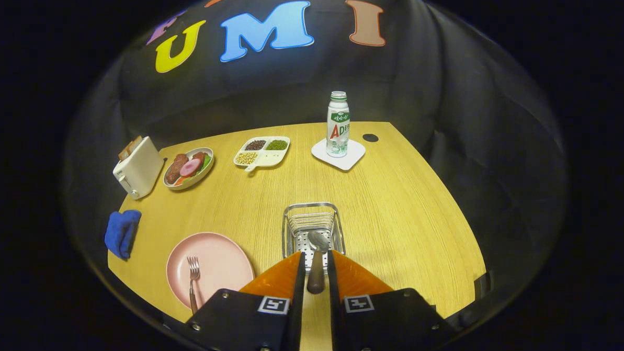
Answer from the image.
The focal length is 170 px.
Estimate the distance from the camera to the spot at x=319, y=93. around 57.8cm
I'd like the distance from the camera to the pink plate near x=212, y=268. around 23.7cm
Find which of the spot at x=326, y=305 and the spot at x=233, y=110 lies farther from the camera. the spot at x=233, y=110
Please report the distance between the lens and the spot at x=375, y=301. around 5.7cm
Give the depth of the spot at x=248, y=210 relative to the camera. around 35.9cm
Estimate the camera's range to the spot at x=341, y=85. around 55.2cm
